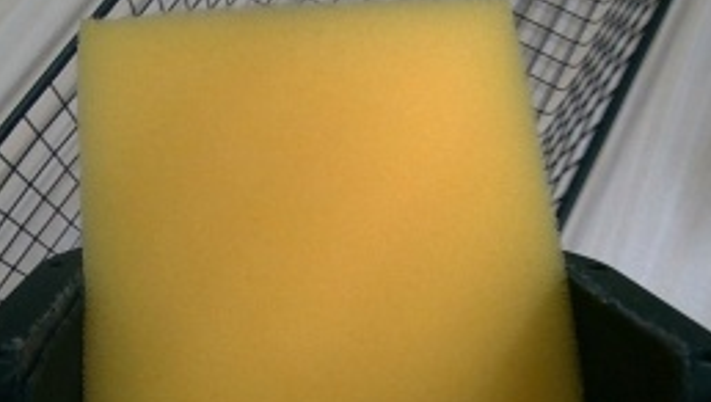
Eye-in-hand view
Seen from the camera, the sponge near (321, 284) lies at a depth of 3.2 inches.
The depth of the surface at (472, 235) is 3.4 inches.
The depth of the surface at (604, 205) is 10.4 inches.
The straight-line distance between the sponge near (321, 284) and the surface at (516, 381) is 1.1 inches.
Along the camera's viewing axis, the surface at (17, 309) is 2.7 inches out.
Of the surface at (538, 34) and the surface at (128, 373), the more distant from the viewpoint is the surface at (538, 34).
Of the two, the surface at (698, 309) and the surface at (516, 381), the farther is the surface at (698, 309).
